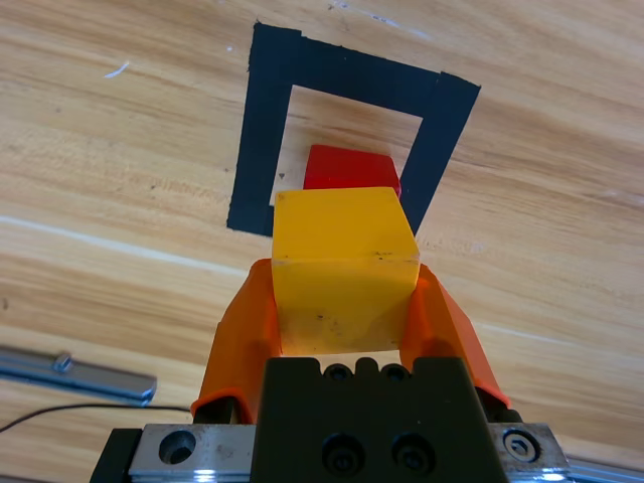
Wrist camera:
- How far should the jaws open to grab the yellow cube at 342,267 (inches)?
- Maybe 1.6 inches.
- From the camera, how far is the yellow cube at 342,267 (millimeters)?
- It's about 112 millimeters away.
